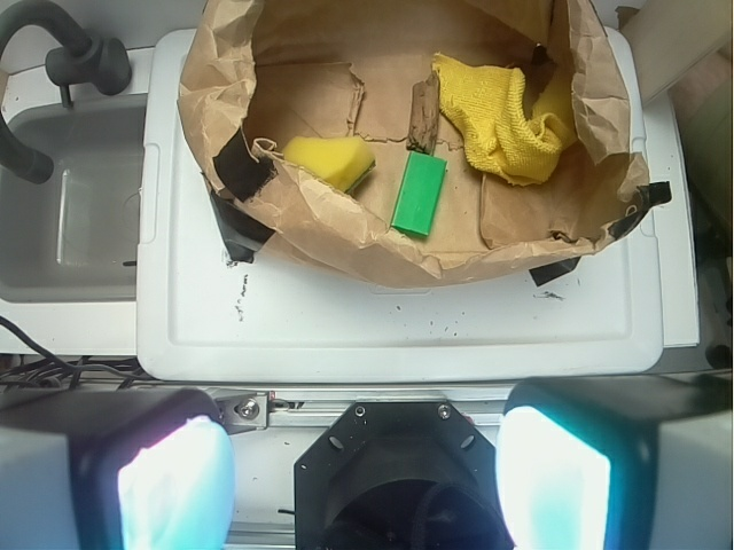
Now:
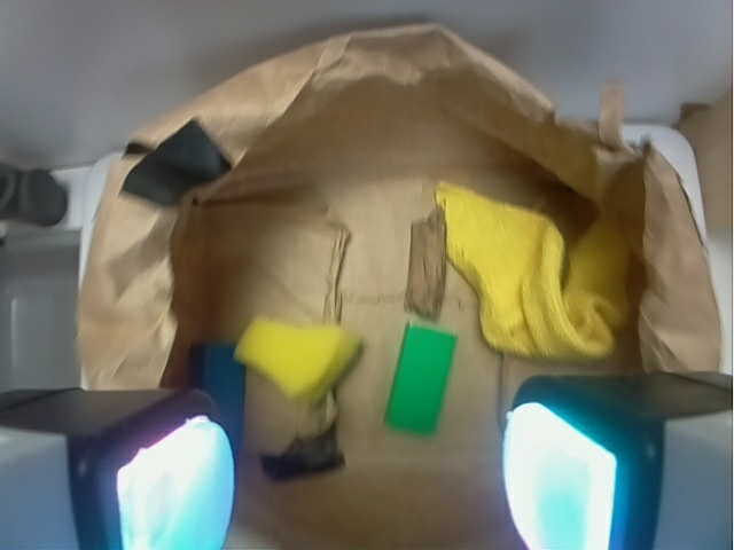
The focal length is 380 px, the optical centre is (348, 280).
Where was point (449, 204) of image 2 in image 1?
[442, 72]
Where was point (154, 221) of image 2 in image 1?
[249, 6]
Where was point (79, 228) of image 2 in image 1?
[145, 92]
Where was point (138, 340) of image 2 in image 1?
[230, 84]
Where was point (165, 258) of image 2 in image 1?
[249, 41]
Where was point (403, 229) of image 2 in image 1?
[406, 91]
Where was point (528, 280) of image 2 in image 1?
[500, 114]
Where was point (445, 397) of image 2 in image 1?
[437, 212]
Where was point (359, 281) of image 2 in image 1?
[372, 126]
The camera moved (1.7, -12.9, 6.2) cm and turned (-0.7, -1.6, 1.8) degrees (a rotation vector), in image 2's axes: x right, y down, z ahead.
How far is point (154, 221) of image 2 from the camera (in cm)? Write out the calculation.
Match in image 1: (249, 6)
Lens distortion: too large to triangulate
Depth ≈ 13.3 cm
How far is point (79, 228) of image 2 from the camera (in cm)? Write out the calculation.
Match in image 1: (145, 92)
Lens distortion: too large to triangulate
Depth ≈ 26.6 cm
